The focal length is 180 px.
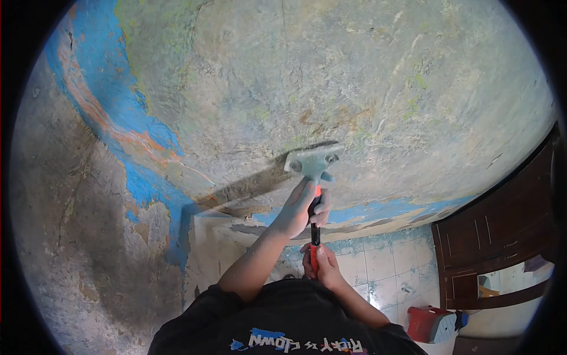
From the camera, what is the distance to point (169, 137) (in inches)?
9.33

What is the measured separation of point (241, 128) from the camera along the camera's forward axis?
0.24m

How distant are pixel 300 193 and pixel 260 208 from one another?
28.9 centimetres

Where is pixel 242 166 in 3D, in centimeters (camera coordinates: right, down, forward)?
(-8.6, -3.4, 33.8)

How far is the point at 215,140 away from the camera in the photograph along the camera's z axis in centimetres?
26.4

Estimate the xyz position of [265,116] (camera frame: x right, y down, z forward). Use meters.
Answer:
(-0.030, -0.090, 0.228)

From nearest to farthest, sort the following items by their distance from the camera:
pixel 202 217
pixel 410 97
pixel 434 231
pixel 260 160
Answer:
pixel 410 97, pixel 260 160, pixel 202 217, pixel 434 231

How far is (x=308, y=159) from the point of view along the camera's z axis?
0.30 m

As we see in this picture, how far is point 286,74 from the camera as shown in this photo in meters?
0.17

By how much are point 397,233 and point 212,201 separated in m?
1.74

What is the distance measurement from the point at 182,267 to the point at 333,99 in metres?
0.62

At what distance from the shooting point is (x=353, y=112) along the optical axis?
22.6cm

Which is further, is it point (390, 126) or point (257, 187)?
point (257, 187)

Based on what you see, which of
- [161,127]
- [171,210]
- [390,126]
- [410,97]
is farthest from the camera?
[171,210]

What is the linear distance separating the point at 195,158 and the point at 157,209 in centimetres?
24.2

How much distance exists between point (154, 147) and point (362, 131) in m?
0.36

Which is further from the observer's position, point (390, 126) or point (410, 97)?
point (390, 126)

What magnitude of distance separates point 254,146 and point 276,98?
0.10 m

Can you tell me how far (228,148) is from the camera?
28.6 cm

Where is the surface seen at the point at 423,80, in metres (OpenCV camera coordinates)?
(0.182, -0.139, 0.163)

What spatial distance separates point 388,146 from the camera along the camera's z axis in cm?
30.0

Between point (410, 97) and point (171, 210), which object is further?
point (171, 210)

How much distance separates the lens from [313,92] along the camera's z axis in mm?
198
